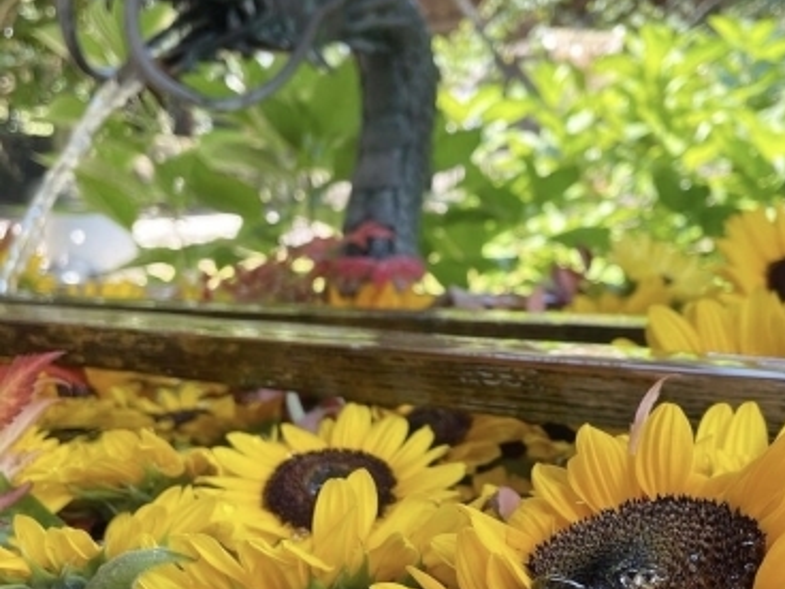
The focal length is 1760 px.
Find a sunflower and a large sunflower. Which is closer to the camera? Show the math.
Sunflower: at (295, 564), depth ≈ 71.0 cm
Large sunflower: at (333, 457), depth ≈ 86.0 cm
Compare the depths: 71.0 < 86.0
Closer: sunflower
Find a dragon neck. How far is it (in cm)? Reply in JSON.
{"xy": [395, 129], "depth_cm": 153.5}
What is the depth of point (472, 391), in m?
0.834
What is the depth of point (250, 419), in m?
1.032
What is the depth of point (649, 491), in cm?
66.7
